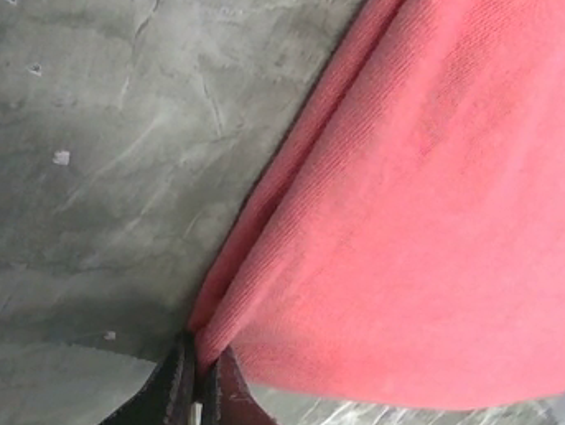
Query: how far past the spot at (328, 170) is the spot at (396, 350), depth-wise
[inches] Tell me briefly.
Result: Approximately 2.3 inches.
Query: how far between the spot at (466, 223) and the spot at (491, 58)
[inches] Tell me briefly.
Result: The distance is about 1.8 inches.
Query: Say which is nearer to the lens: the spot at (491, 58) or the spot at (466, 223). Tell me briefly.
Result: The spot at (491, 58), by the look of it.
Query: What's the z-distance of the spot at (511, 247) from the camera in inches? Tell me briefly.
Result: Close to 7.6 inches.
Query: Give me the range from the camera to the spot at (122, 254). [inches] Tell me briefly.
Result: Depth: 4.9 inches.
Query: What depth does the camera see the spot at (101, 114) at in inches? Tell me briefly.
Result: 4.1 inches from the camera.
